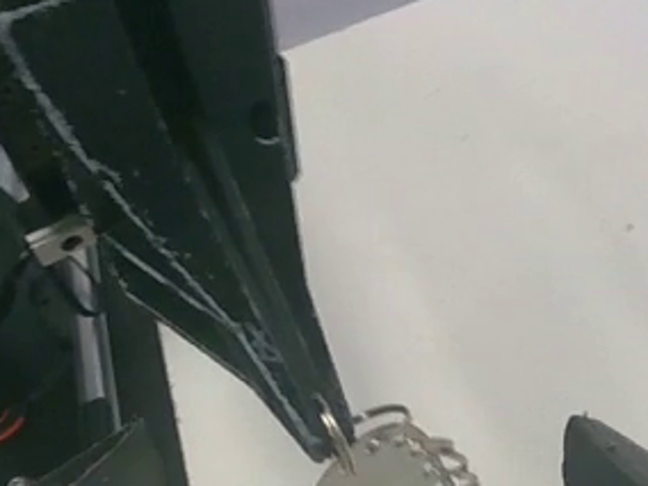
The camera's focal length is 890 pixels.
I'd like to know which is nearer the camera: pixel (19, 284) or pixel (420, 484).
=> pixel (420, 484)
quick check: pixel (555, 122) or pixel (304, 384) closer to cam?
=> pixel (304, 384)
How distant is pixel (19, 284) from pixel (28, 69)?
=> 31.9 cm
Estimate, in the real 3D scene, the distance from pixel (555, 122) to pixel (555, 334).
=> 16.8 cm
